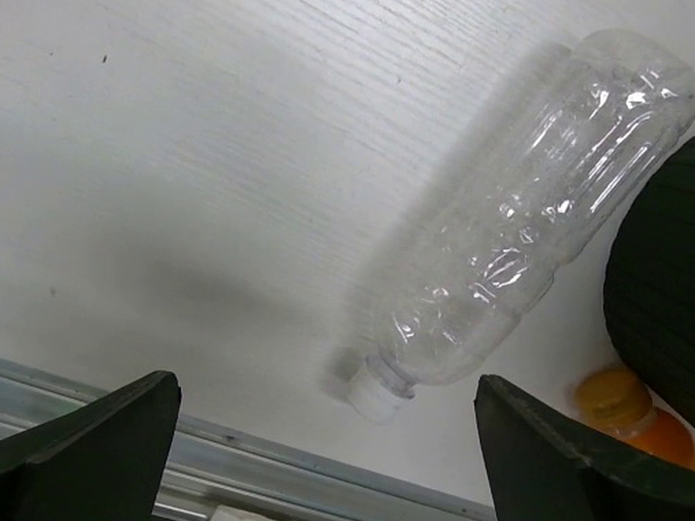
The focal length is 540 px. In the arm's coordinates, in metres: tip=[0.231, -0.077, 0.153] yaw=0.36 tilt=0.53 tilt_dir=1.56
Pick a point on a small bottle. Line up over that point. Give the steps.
Small bottle: at (614, 401)
Going straight down, the gripper lands at: (279, 253)
Offset right in the image ~ 0.192 m
Offset up in the image ~ -0.092 m
Image right, in the arm's axes = (cos(yaw), sin(yaw)) = (cos(0.36), sin(0.36)) = (0.936, 0.352)
Image up, in the arm's axes = (-sin(yaw), cos(yaw)) = (-0.352, 0.936)
Move = offset right * image right + offset up * image up = 0.192 * (0.936, 0.352) + (-0.092) * (-0.352, 0.936) = (0.212, -0.019) m
New position = tip + move = (0.231, -0.077) + (0.212, -0.019) = (0.443, -0.096) m
Distance to move = sqrt(0.212**2 + (-0.019)**2) = 0.213 m
Lined up before the move (within 0.02 m)? 0.213 >= 0.02, so no
